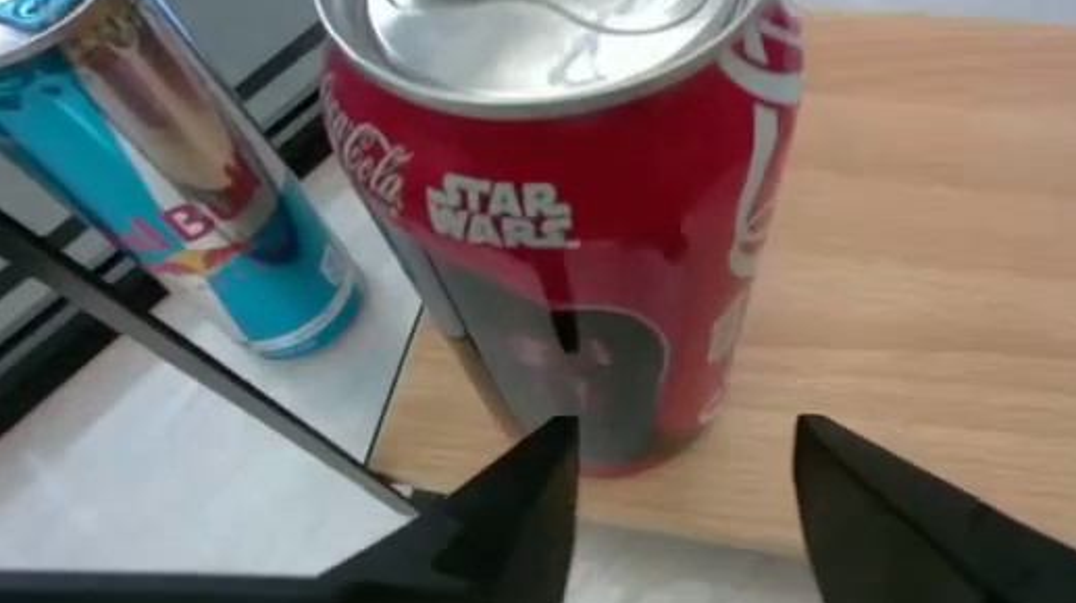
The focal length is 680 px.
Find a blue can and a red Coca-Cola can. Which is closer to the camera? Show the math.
Blue can: at (205, 179), depth ≈ 17.6 cm
Red Coca-Cola can: at (556, 223), depth ≈ 7.9 cm
Compare the depths: 7.9 < 17.6
Closer to the camera: red Coca-Cola can
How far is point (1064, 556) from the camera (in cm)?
6.1
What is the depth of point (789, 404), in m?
0.175
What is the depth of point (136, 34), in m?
0.149
